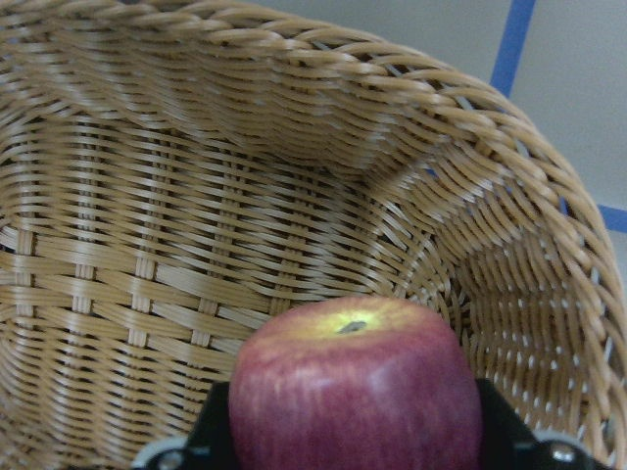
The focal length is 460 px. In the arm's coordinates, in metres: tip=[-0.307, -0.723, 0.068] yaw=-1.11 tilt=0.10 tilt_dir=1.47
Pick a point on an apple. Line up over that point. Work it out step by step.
Apple: pixel (347, 382)
Where the gripper would land: (351, 349)
Error right in the picture ≈ 0.000 m
Error up in the picture ≈ 0.023 m, after correcting for the viewing angle (in raw pixels, the point is below the landing spot)
Picture right, in the arm's axes = (cos(yaw), sin(yaw)) = (cos(-1.11), sin(-1.11)) = (0.445, -0.896)
Picture up, in the arm's axes = (-sin(yaw), cos(yaw)) = (0.896, 0.445)
Move = error right × picture right + error up × picture up = 0.000 × (0.445, -0.896) + 0.023 × (0.896, 0.445) = (0.021, 0.010) m
Target = tip + move = (-0.307, -0.723) + (0.021, 0.010) = (-0.286, -0.713) m
Length of the move = √(0.021² + 0.010²) = 0.023 m
Lined up already (within 0.02 m)? 0.023 ≥ 0.02, so no
